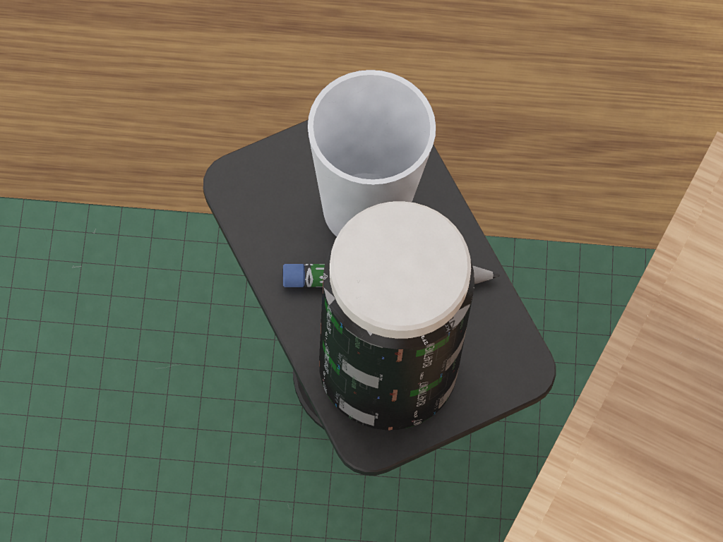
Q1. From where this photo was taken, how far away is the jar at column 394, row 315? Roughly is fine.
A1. 4 ft

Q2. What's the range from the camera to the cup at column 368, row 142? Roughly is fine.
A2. 5 ft

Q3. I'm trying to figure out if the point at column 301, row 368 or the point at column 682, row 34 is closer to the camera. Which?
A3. the point at column 301, row 368

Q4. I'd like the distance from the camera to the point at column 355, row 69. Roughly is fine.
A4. 8 ft

